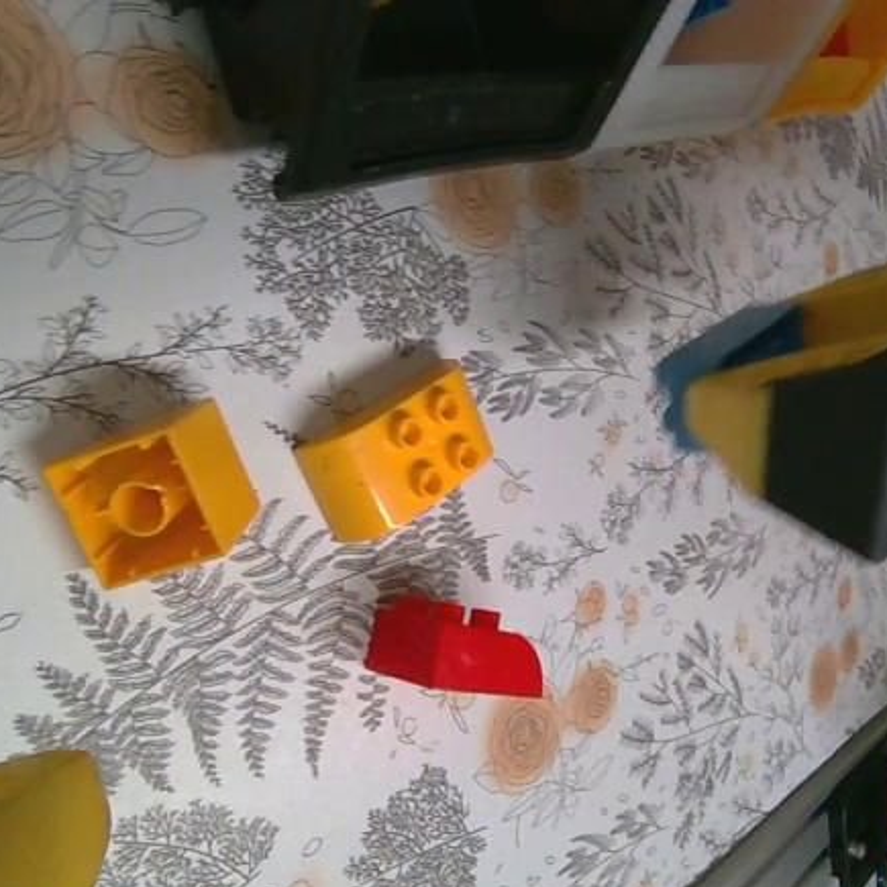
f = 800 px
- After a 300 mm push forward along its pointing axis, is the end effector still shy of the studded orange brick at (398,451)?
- No.
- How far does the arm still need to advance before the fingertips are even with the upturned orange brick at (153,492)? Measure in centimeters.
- 9.1 cm.
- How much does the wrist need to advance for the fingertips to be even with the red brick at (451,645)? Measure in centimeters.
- 11.5 cm.
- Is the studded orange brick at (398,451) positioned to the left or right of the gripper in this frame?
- Left.
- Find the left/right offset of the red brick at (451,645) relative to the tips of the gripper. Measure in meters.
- Left: 0.011 m.
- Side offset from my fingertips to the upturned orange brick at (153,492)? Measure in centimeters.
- Left: 7.6 cm.
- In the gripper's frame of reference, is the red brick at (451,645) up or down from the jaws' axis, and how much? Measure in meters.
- Down: 0.066 m.
